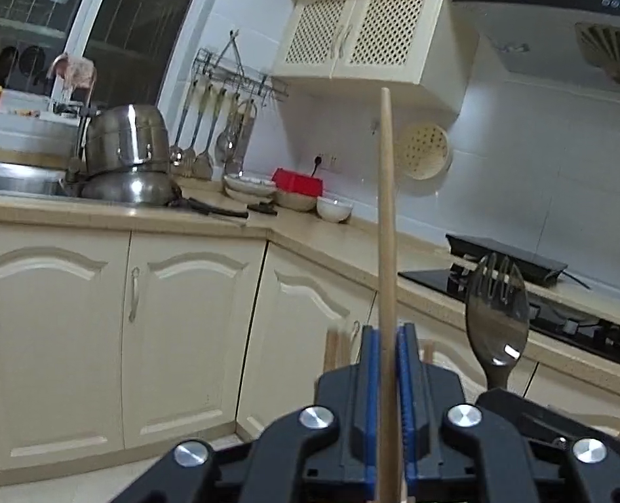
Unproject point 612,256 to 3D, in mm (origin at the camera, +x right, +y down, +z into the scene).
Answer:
(924, 24, 992)

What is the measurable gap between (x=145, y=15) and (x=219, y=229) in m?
0.943

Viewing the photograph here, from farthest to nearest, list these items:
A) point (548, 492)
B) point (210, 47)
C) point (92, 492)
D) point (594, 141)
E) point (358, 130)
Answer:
point (358, 130) → point (210, 47) → point (594, 141) → point (92, 492) → point (548, 492)

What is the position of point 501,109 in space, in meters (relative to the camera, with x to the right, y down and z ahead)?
(0.661, -0.506, 1.248)

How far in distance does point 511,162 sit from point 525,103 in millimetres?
221

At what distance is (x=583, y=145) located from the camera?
3.445 ft

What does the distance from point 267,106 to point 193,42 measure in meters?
0.453

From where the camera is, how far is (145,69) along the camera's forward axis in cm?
136.3

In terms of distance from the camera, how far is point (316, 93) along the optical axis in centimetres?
171.0

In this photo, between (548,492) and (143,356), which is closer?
(548,492)

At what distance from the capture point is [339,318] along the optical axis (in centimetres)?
100.5

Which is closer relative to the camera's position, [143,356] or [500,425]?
[500,425]

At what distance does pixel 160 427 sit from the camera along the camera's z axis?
3.659 feet

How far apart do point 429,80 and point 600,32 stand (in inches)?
22.30

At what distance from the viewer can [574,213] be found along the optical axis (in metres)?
1.080

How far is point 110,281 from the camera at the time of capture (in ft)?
2.893

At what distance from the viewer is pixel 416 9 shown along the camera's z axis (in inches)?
44.73

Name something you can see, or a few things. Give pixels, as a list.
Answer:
- single wooden chopstick (385, 217)
- dark spoon (494, 321)
